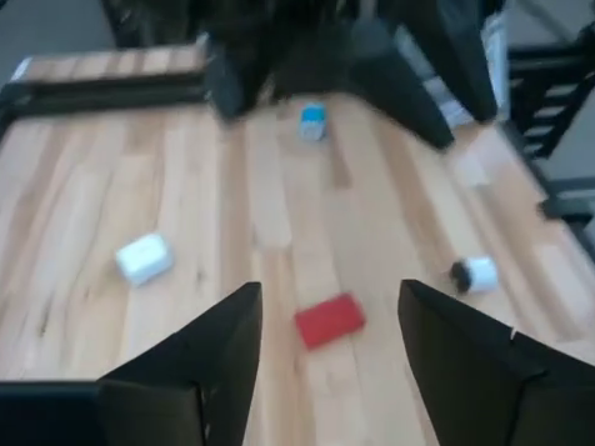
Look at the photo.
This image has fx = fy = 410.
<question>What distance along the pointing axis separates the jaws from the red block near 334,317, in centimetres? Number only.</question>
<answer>23.7</answer>
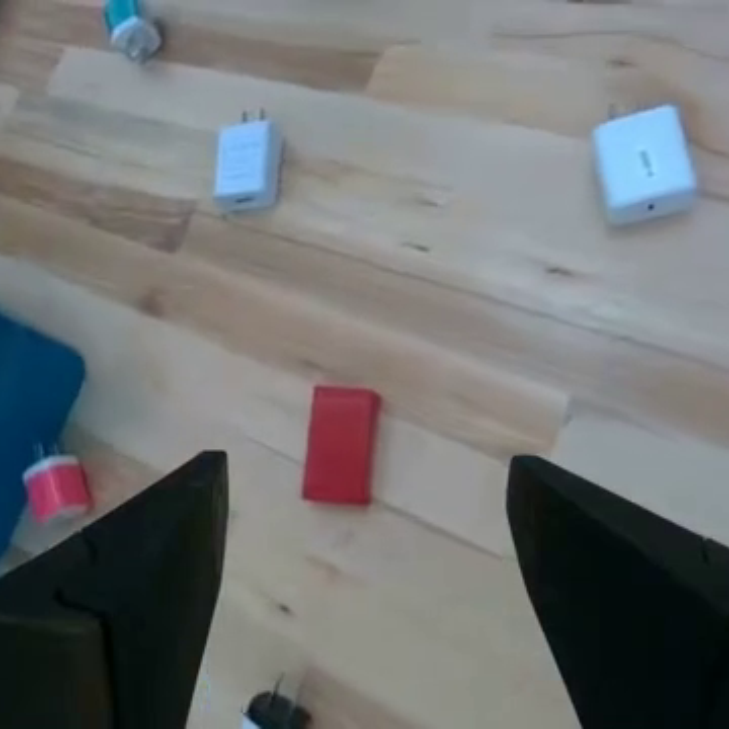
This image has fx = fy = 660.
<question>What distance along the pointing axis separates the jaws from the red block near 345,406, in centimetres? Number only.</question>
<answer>23.1</answer>
